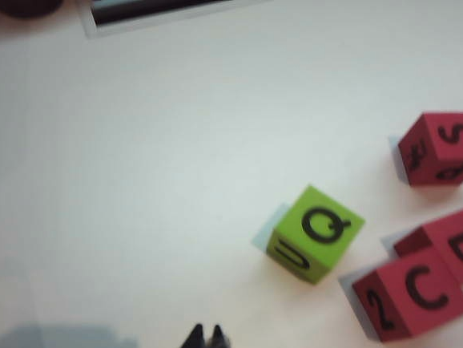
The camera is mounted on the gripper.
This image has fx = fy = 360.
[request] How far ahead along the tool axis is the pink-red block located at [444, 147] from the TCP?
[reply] Estimated 22.7 centimetres.
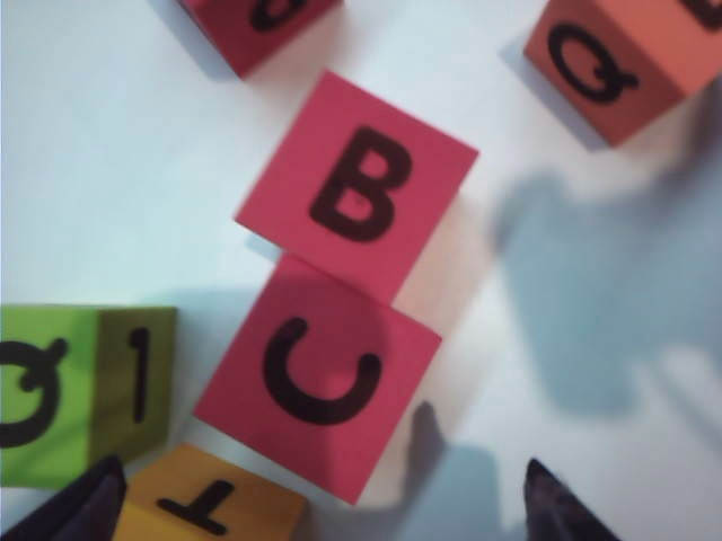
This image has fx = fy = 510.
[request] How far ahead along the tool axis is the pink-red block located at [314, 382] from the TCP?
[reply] Estimated 4.3 centimetres.
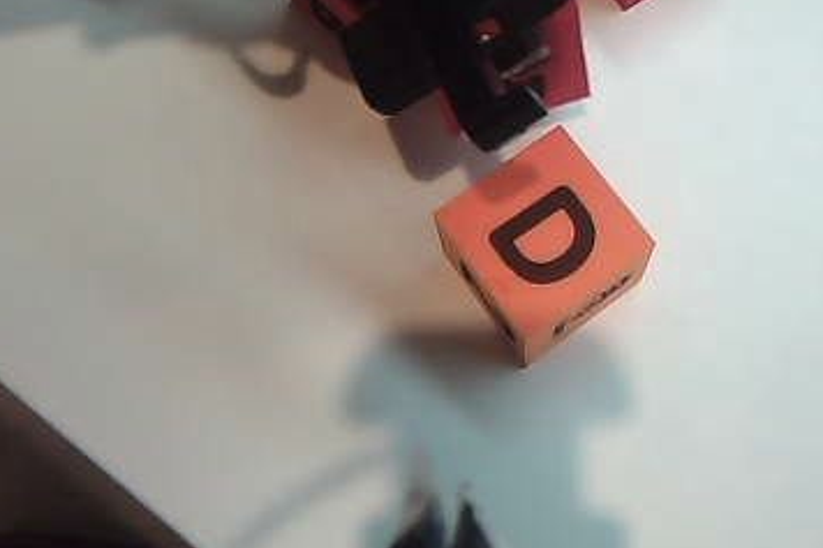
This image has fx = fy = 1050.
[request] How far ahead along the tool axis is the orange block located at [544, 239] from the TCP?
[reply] Estimated 19.8 centimetres.
